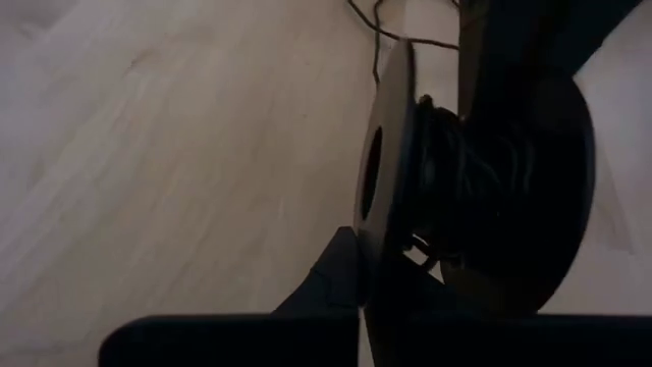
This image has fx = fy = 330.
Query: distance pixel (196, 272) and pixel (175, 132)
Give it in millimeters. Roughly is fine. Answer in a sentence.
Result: The straight-line distance between pixel (196, 272) and pixel (175, 132) is 67 mm.
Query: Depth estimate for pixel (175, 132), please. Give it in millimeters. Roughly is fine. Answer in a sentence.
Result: The distance between the lens and pixel (175, 132) is 150 mm.
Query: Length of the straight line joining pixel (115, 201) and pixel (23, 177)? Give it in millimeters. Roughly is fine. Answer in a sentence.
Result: The straight-line distance between pixel (115, 201) and pixel (23, 177) is 35 mm.
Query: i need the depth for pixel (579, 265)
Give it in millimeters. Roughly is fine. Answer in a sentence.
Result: From where the picture was taken, pixel (579, 265) is about 158 mm away.
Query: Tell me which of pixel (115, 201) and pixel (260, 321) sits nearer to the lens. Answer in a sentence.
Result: Of pixel (115, 201) and pixel (260, 321), the lower depth value goes to pixel (260, 321).
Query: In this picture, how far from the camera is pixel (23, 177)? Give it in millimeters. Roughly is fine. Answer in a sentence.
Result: From where the picture was taken, pixel (23, 177) is about 126 mm away.
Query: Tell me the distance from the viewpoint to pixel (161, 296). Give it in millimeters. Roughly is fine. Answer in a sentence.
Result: The distance between the lens and pixel (161, 296) is 115 mm.
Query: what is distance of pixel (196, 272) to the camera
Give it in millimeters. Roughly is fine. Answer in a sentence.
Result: The photo places pixel (196, 272) at a depth of 121 mm.
